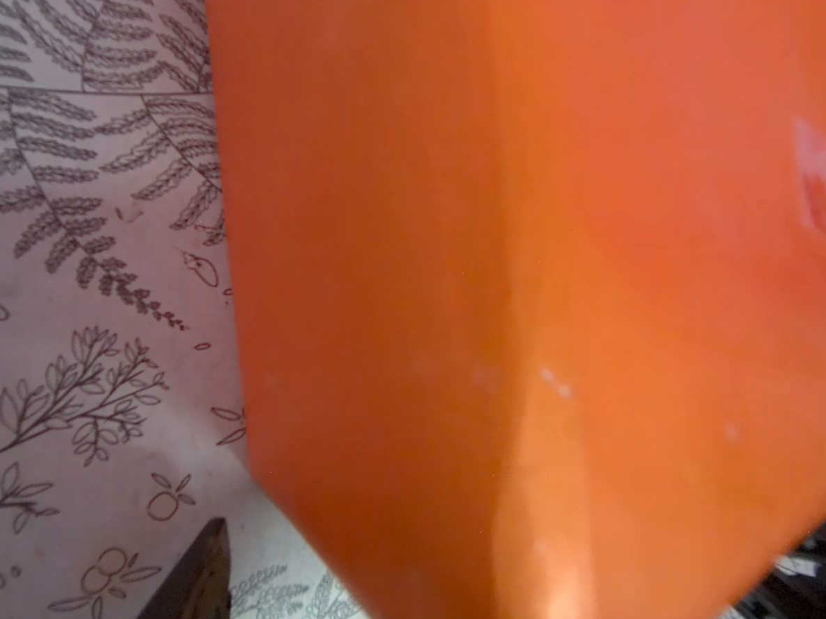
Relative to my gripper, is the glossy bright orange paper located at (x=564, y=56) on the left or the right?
right
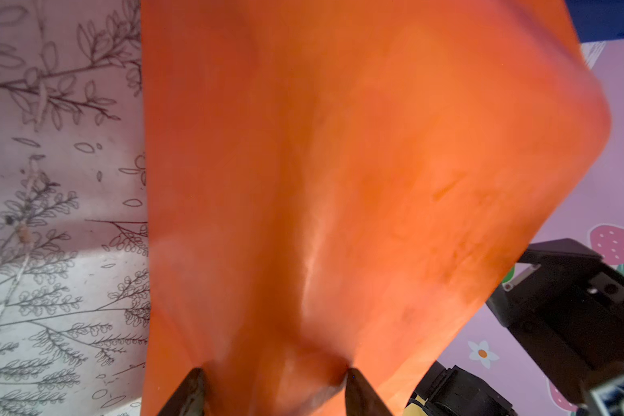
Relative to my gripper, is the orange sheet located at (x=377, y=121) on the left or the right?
right
